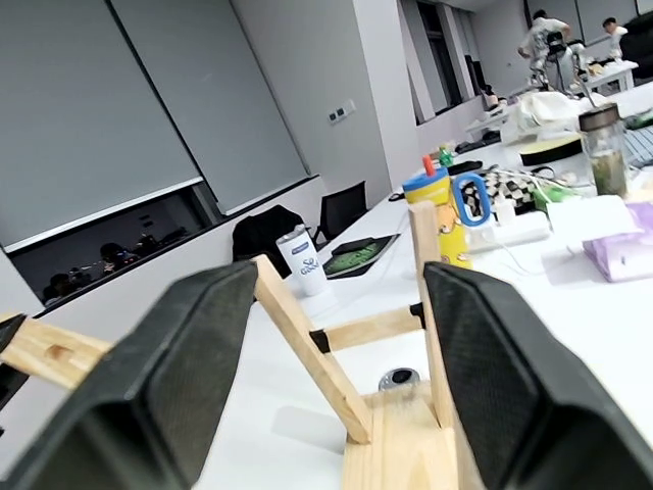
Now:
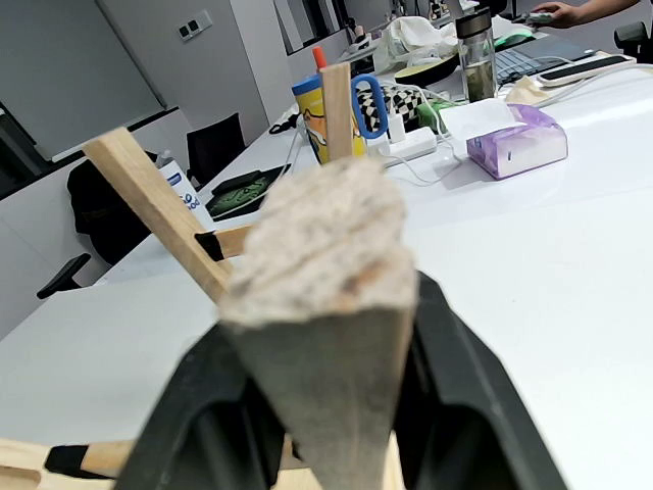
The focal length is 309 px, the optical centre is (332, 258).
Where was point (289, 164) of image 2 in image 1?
[398, 234]
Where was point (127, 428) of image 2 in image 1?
[237, 442]
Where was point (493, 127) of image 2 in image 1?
[606, 230]
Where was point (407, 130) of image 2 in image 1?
[519, 213]
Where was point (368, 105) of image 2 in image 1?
[471, 199]
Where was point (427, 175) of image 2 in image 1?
[531, 265]
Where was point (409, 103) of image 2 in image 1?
[524, 188]
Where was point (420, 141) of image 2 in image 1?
[530, 228]
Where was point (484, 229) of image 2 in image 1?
[580, 336]
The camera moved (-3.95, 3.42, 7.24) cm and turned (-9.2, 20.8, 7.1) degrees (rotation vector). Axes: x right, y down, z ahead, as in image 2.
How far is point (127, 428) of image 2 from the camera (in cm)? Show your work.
Match in image 1: (237, 442)
Lens distortion: small
Without the rotation = (237, 442) rotated by (9.2, -20.8, -7.1) degrees = (133, 424)
Parallax in x = 133 - 127 = 6 px, too small to triangulate
Depth by eye ~ 33.4 cm
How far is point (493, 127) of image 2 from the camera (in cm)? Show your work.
Match in image 1: (606, 230)
Lens distortion: small
Without the rotation = (606, 230) rotated by (9.2, -20.8, -7.1) degrees = (447, 167)
Parallax in x = 447 - 493 = -46 px
Pixels from centre = 447 - 332 = 115 px
Depth = (focal length * move right - pixels from centre * move ahead) / parallax = (309 * (-3.95) - 115 * 7.24) / (-46) = (-1220.55 - 832.6) / (-46) = -2053.15 / (-46) = 44.6 cm
